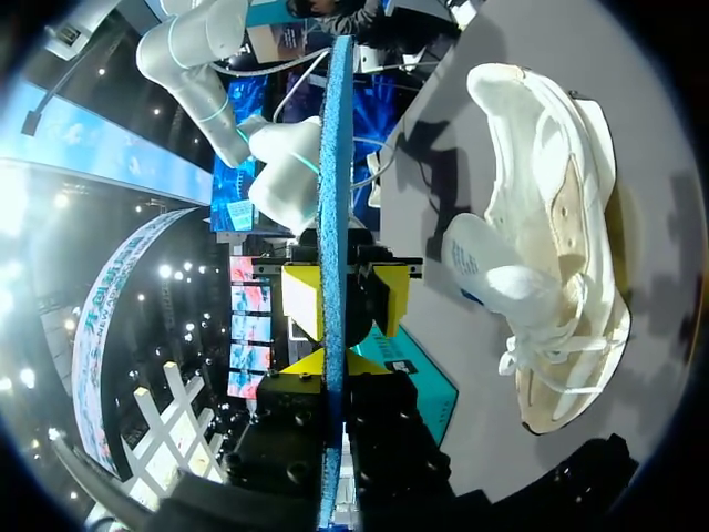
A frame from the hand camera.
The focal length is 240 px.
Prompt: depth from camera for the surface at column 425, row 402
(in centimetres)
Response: 31.0 centimetres

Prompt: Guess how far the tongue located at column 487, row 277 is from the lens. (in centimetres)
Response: 7.4 centimetres

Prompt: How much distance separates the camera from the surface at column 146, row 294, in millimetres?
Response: 3514 millimetres

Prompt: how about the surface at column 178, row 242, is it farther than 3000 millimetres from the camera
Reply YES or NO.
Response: YES

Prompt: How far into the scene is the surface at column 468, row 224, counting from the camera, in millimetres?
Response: 112 millimetres

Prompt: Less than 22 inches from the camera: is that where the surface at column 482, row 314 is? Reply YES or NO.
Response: YES

